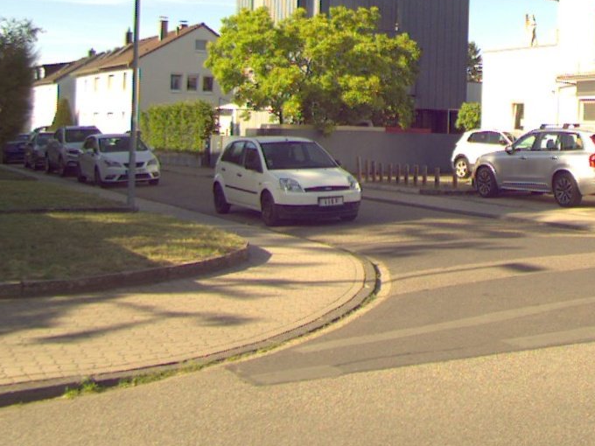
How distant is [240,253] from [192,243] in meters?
0.73

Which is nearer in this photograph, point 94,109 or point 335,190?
point 335,190

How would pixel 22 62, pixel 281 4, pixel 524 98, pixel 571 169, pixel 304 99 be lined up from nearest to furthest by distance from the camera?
pixel 571 169 → pixel 22 62 → pixel 524 98 → pixel 304 99 → pixel 281 4

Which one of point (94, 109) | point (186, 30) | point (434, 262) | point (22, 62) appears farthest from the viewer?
point (94, 109)

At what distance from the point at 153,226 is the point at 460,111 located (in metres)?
31.5

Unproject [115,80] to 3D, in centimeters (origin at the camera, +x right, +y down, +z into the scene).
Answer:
(-1415, -1084, 6984)

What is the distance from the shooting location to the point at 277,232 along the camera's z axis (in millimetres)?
12807

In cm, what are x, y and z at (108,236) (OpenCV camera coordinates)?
(-202, 12, 998)

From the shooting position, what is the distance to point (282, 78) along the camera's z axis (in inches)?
1187

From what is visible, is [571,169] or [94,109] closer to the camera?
[571,169]

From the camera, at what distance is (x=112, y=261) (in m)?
8.81

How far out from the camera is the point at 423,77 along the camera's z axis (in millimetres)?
42440

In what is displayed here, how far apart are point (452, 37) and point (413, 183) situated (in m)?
22.2

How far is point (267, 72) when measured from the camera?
3057 centimetres

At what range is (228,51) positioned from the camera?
109 feet

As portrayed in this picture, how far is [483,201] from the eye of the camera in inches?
752

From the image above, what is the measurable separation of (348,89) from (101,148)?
10.1 metres

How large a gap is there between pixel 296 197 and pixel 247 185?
1.36 metres

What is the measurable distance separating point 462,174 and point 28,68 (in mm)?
12889

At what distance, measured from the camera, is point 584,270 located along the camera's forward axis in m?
9.41

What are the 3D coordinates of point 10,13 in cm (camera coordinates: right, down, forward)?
(-841, -604, 2662)

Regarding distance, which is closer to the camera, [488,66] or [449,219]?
[449,219]

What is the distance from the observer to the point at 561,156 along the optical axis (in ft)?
61.8
